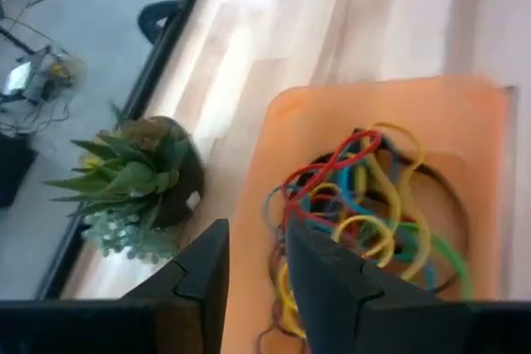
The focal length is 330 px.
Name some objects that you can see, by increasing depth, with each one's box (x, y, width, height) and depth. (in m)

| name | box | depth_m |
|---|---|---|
| yellow rubber band | [333, 216, 61, 51] | 0.172 |
| orange plastic tray | [222, 77, 285, 277] | 0.181 |
| red rubber band | [281, 130, 101, 76] | 0.197 |
| potted succulent plant | [46, 116, 158, 146] | 0.220 |

